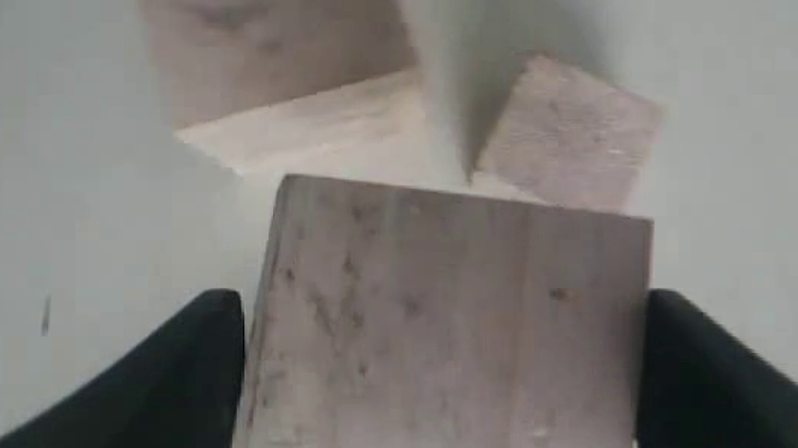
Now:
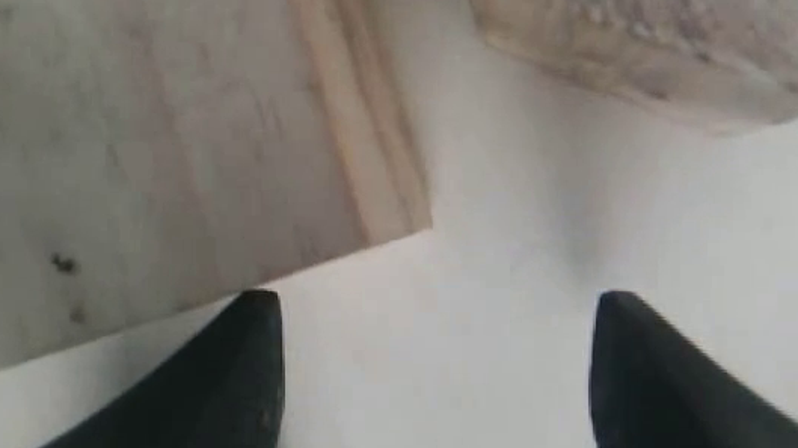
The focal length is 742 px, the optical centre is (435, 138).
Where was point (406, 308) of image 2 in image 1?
hidden
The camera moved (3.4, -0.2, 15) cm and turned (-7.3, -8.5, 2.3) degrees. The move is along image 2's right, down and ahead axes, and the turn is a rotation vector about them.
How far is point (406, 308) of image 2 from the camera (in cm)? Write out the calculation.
Same point in image 1: hidden, so can't triangulate
Depth ≈ 14.2 cm
